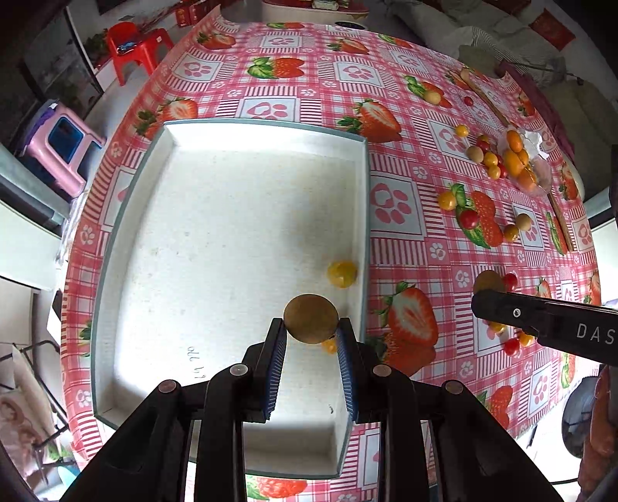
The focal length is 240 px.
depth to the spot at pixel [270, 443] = 15.2 cm
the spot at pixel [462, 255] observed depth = 21.7 cm
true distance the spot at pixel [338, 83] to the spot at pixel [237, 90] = 14.1 cm
